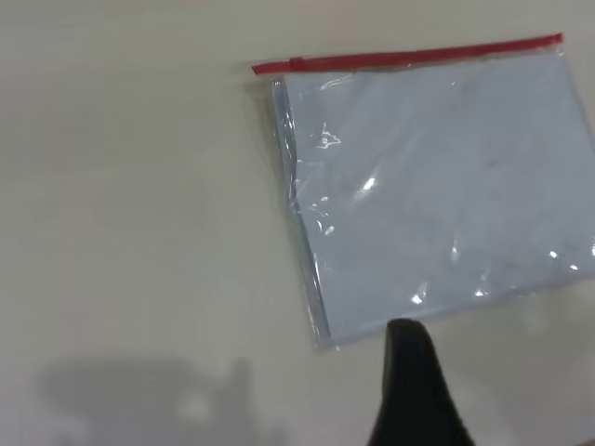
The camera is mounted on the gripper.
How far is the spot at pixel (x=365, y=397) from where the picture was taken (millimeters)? The camera is 416 mm from the spot at pixel (x=365, y=397).
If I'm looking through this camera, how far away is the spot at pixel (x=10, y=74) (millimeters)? Looks like 408 mm.
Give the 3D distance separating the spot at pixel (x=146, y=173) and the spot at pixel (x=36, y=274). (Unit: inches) Close to 3.9 in.
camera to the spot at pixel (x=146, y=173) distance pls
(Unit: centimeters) I'd say 41.4 cm.
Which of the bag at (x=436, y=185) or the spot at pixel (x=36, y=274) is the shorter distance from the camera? The spot at pixel (x=36, y=274), by the look of it.
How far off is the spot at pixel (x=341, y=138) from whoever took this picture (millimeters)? 453 mm.
